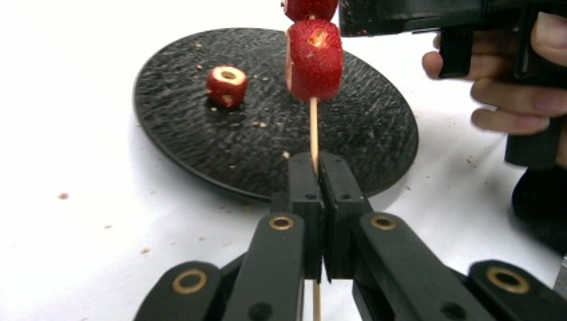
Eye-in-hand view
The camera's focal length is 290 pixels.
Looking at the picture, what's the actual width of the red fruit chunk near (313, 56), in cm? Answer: Around 1.7 cm, I'd say.
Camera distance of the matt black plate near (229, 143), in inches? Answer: 7.3 in, roughly.
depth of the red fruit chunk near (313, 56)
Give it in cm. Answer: Its depth is about 8.5 cm.
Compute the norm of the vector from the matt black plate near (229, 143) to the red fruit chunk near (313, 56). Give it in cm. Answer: It comes to 11.1 cm.
